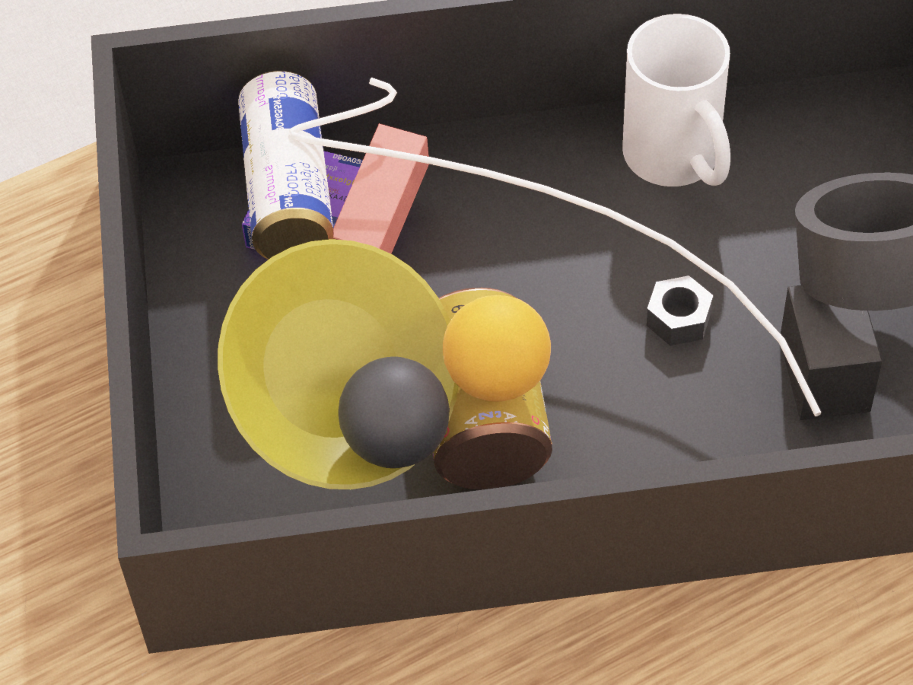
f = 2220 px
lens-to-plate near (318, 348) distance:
1.36 meters
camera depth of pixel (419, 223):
1.53 meters
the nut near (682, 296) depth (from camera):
1.48 meters
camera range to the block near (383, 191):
1.46 meters
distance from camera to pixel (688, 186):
1.54 meters
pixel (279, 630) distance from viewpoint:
1.35 meters
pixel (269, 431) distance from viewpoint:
1.33 meters
